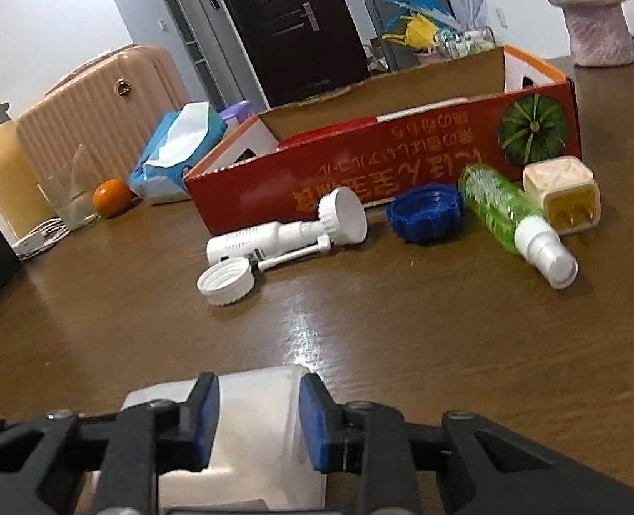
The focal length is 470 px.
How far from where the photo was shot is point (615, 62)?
0.530m

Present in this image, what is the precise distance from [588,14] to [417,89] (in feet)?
1.023

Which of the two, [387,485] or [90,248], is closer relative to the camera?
[387,485]

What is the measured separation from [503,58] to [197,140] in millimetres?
403

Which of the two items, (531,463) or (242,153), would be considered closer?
(531,463)

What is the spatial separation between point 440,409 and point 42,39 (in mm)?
3432

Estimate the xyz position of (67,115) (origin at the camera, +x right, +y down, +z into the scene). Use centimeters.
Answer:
(-41.4, -24.7, 67.9)

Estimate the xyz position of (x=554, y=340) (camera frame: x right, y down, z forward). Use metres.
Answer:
(0.111, 0.037, 0.194)

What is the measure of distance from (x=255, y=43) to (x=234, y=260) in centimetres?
483.3

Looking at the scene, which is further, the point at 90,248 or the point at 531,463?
the point at 90,248

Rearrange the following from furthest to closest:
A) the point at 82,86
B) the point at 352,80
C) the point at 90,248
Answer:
the point at 352,80 → the point at 82,86 → the point at 90,248

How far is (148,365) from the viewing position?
11.32 inches

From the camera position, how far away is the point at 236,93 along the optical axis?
13.555ft

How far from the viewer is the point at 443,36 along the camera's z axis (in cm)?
219.2

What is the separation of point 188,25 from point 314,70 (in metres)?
1.482

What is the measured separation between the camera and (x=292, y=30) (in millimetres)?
4464

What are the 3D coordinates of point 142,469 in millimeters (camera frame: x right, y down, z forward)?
(-27, 34, 66)

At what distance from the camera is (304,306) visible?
28.9 centimetres

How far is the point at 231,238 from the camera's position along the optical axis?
0.350m

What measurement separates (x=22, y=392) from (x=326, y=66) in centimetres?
483.5

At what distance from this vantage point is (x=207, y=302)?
0.335 metres

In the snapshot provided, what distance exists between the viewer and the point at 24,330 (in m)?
0.418

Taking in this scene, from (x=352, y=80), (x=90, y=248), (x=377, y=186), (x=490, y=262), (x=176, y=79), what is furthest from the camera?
(x=352, y=80)
